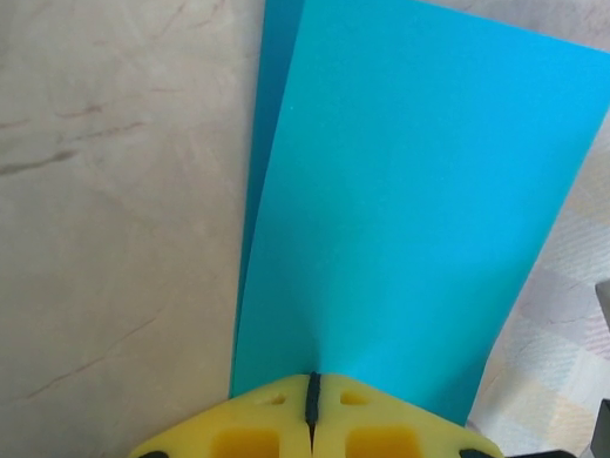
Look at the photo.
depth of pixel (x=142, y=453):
6.3 cm
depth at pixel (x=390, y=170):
7.6 cm
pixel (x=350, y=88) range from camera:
6.2 cm
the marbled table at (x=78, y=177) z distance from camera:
4.4 cm
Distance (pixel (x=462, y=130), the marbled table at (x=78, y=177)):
6.5 cm
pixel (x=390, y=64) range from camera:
6.5 cm
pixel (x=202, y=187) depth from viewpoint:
5.3 cm
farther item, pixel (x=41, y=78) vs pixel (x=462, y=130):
pixel (x=462, y=130)
